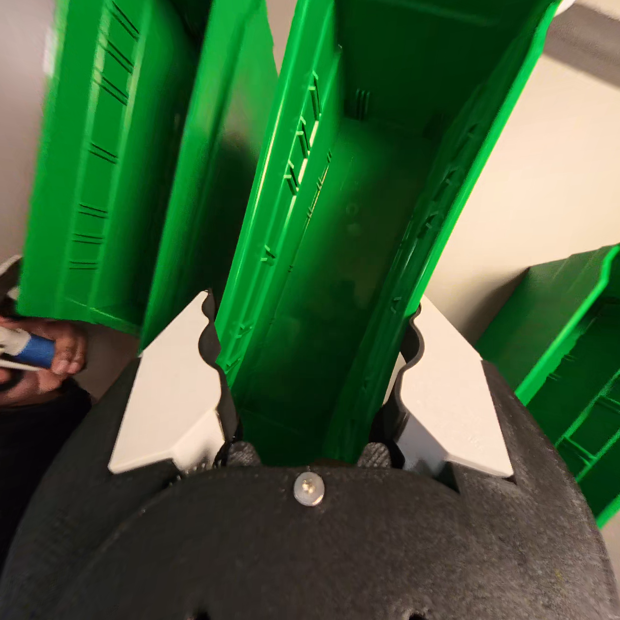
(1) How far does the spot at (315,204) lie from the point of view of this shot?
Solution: 210 millimeters
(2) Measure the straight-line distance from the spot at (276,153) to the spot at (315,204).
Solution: 89 millimeters
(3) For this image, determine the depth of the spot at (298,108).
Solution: 131 millimeters
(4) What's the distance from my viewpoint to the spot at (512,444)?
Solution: 63 millimeters
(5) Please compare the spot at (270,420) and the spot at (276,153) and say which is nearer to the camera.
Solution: the spot at (276,153)
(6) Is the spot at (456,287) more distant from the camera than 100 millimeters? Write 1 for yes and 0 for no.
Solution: 1
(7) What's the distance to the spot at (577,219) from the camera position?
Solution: 251 millimeters
